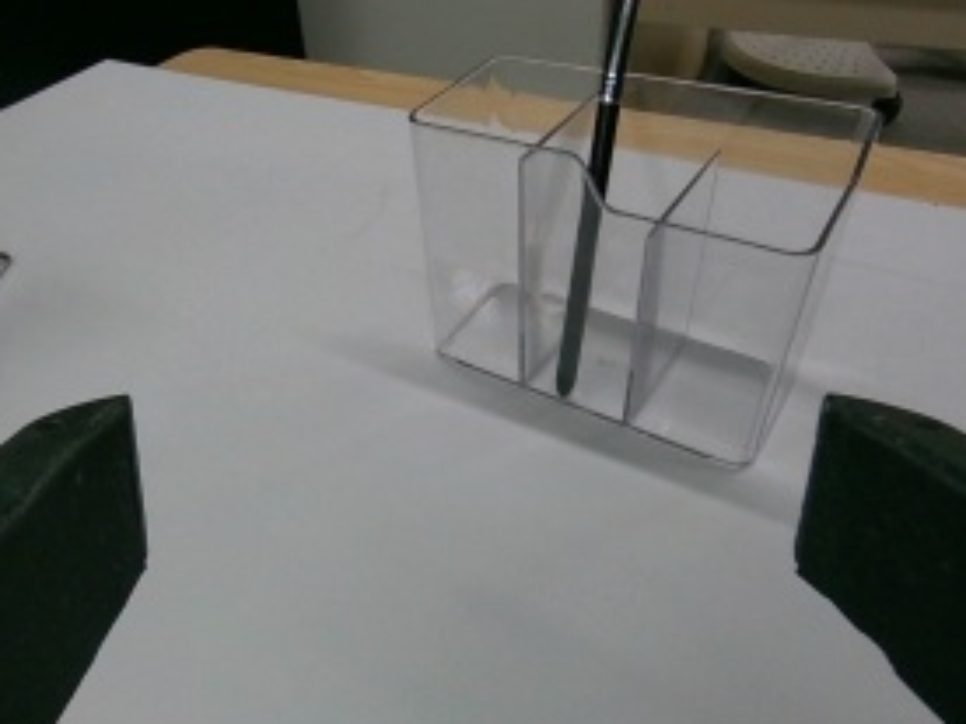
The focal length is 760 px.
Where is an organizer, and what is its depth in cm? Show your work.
Pixel: (740, 162)
Edge pixels: (415, 157), (816, 294)
Size in pixels = √((816 − 415)² + (294 − 157)²) = 424 px
Actual size ≈ 12.6 cm
Distance from the camera = focal length × actual size ÷ size in pixels = 760 × 12.6 ÷ 424 = 22.6 cm
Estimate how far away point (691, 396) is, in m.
0.24
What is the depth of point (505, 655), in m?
0.21
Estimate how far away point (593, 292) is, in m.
0.24
